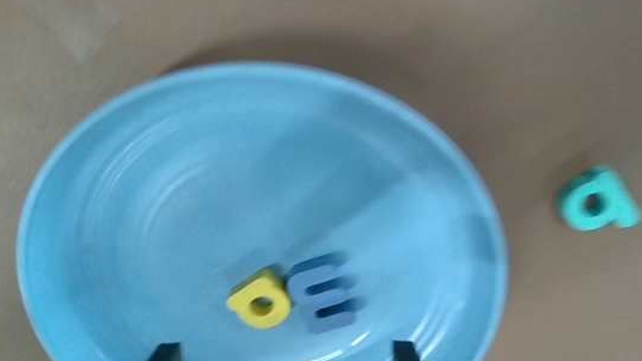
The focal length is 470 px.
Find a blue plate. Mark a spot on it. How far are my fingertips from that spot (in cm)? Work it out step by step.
Where the fingertips would meet: pixel (287, 359), depth ≈ 16.4 cm
Blue plate: pixel (171, 203), depth ≈ 19.4 cm
Ahead = object depth - fingertip depth = 19.4 - 16.4 = 3.0 cm
Right of the fingertips ≈ -5.1 cm
Down from the fingertips ≈ -5.4 cm
Total distance = sqrt(ahead^2 + right^2 + down^2) = sqrt(3.0^2 + (-5.1)^2 + (-5.4)^2) = 8.0 cm
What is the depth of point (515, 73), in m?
0.178
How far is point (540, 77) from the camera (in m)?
0.179
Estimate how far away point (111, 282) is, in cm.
20.4
